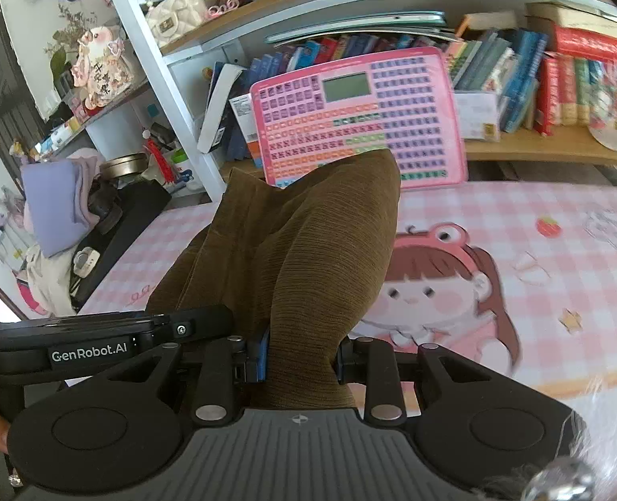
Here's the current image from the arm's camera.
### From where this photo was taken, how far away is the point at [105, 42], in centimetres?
approx. 37 centimetres

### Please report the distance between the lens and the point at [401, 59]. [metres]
approx. 0.35 metres

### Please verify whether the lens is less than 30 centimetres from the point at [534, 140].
no

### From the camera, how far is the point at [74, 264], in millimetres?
approx. 513 millimetres

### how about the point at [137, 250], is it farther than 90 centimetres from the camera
no

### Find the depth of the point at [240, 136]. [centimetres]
approx. 55 centimetres

